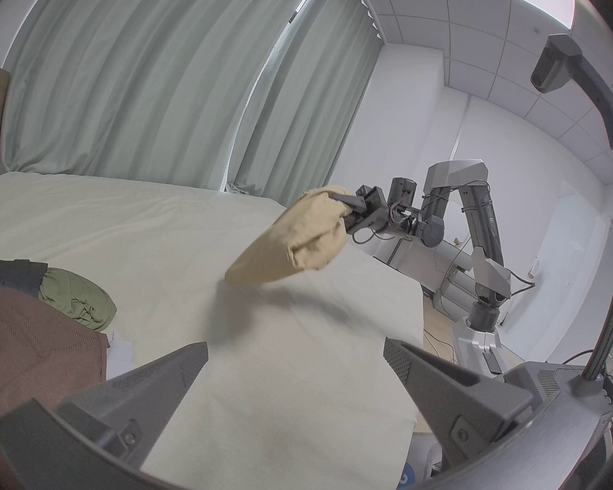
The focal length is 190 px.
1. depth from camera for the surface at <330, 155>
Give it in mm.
Depth: 2095mm.
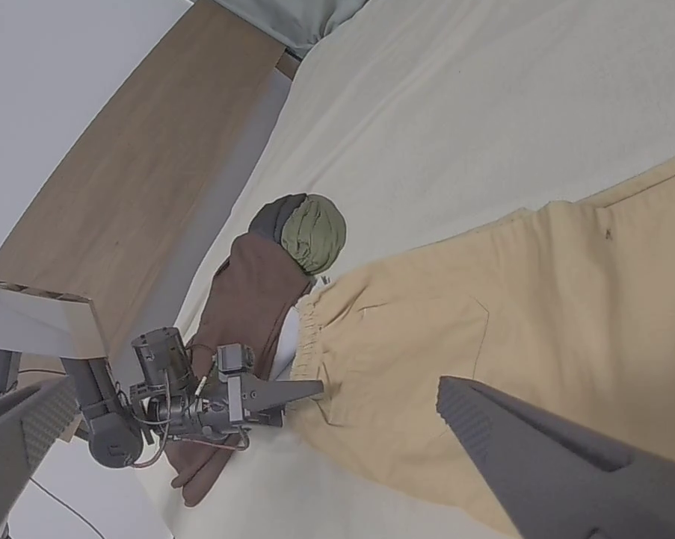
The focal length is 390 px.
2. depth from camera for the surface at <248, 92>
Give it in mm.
Depth: 1218mm.
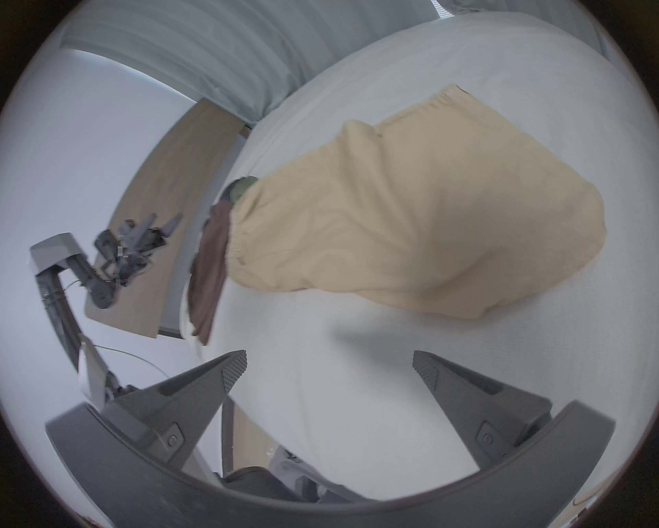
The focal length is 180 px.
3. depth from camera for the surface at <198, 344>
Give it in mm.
Depth: 446mm.
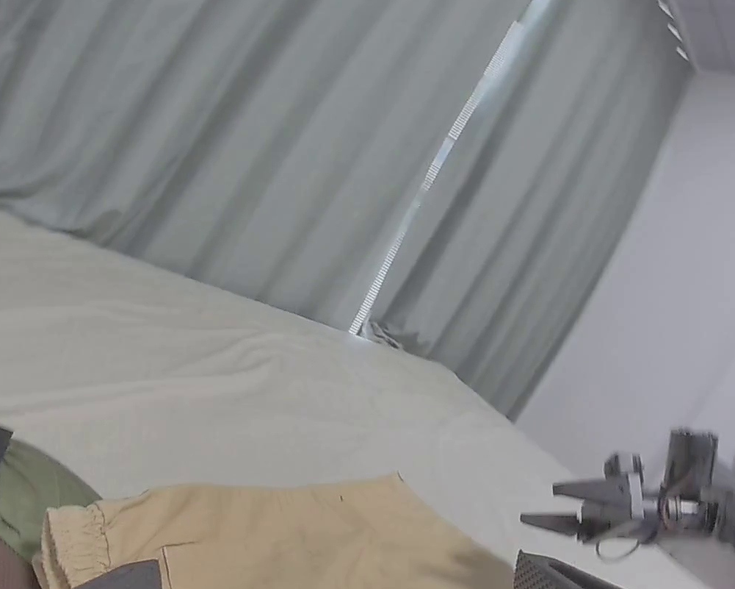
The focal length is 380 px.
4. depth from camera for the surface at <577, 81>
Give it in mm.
Depth: 1531mm.
